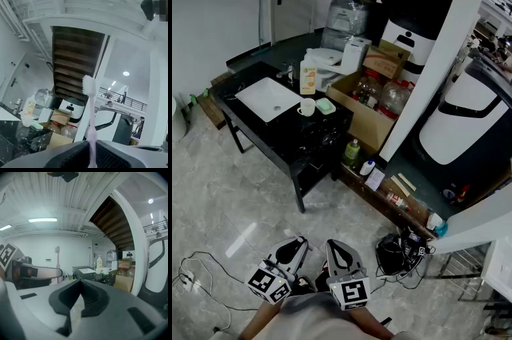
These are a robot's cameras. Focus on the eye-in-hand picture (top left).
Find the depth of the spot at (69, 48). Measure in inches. 83.5 inches.
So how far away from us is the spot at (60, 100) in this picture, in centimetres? 235.0 centimetres.
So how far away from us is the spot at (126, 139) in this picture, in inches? 38.2 inches.
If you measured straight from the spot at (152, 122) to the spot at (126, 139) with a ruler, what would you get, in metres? 0.505 metres.
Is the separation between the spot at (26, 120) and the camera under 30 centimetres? No.
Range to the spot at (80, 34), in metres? 1.831 metres.
